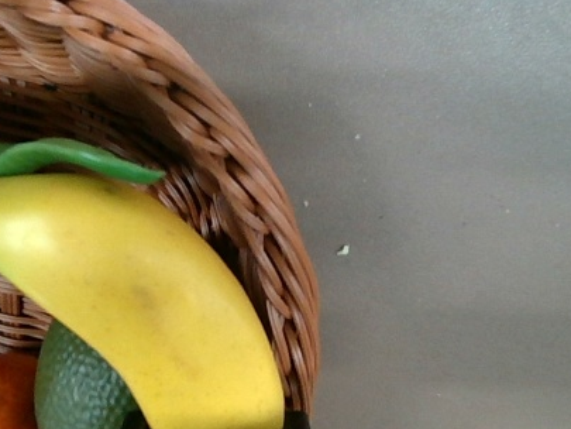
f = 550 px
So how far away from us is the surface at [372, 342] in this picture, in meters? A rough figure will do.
0.23
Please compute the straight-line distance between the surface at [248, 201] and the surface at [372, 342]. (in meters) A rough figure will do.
0.12
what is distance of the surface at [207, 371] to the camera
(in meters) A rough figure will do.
0.13
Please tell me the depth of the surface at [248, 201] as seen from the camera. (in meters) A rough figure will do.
0.14
